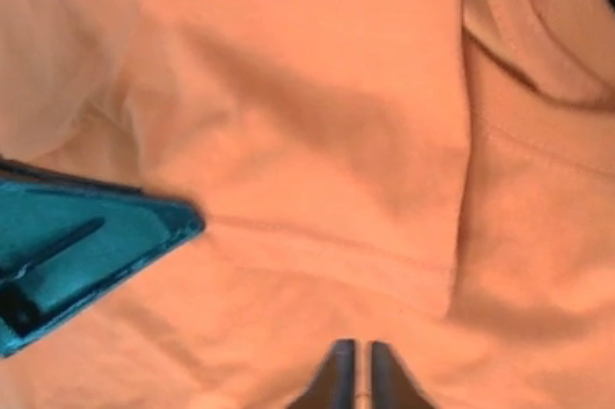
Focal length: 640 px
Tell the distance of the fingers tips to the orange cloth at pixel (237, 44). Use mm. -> 142 millimetres
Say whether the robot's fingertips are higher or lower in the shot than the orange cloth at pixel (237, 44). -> lower
